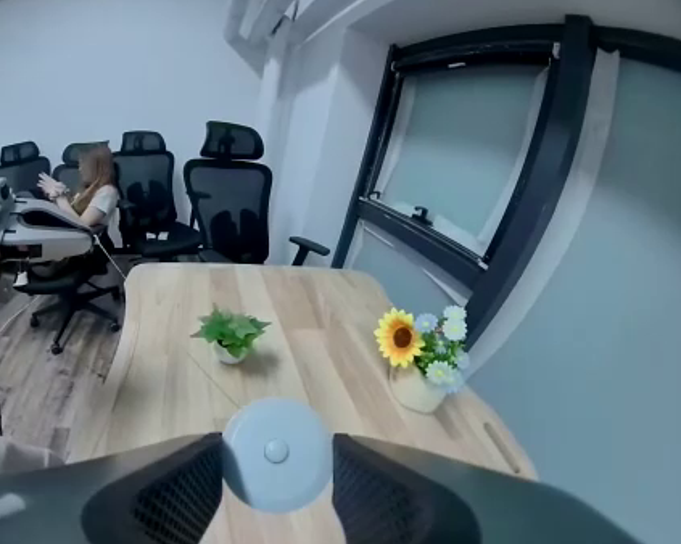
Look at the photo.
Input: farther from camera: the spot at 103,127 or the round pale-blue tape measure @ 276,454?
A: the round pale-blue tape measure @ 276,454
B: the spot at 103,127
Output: B
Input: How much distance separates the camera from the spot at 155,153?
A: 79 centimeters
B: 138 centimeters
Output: B
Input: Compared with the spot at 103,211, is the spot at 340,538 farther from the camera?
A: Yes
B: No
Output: B
